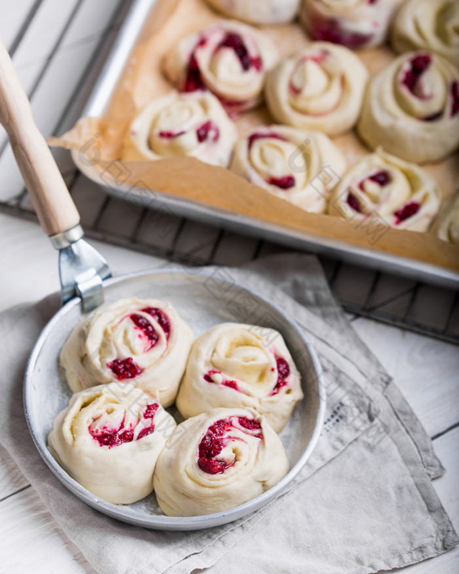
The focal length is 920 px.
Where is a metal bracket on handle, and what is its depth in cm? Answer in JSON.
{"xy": [80, 269], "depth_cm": 62.3}
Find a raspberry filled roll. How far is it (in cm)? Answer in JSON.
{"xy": [218, 462], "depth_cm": 55.9}
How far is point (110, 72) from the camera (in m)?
0.76
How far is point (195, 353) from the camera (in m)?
0.62
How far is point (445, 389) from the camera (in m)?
0.68
